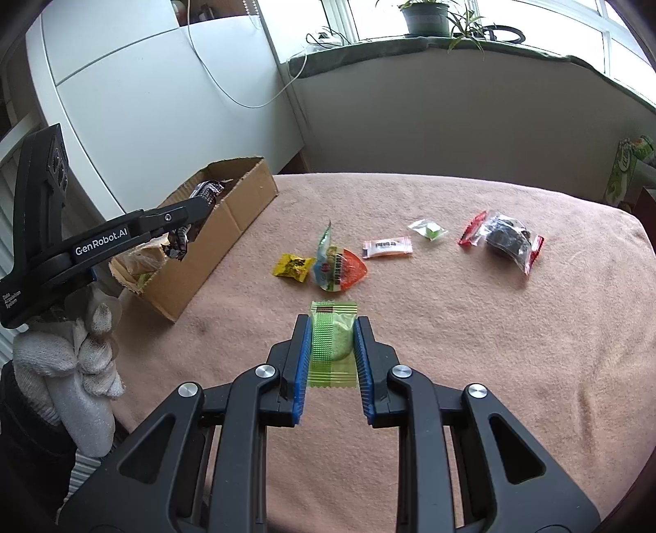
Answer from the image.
**Question:** Point to a yellow candy.
**Answer:** <292, 267>

**Question:** Where in the image can you see the table?
**Answer:** <492, 349>

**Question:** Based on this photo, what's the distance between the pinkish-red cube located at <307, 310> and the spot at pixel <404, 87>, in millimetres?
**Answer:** Not in this picture

**Question:** box visible?
**Answer:** Yes

**Question:** Give a pixel on a green wrapped snack, and its distance along the optical axis in millimetres.
**Answer:** <333, 345>, 113 mm

**Question:** Distance of the spot at pixel <243, 96> from the lens, in millimetres?
**Answer:** 540

**Question:** What's the range from the camera to the spot at pixel <308, 180>, in millimetres?
**Answer:** 378

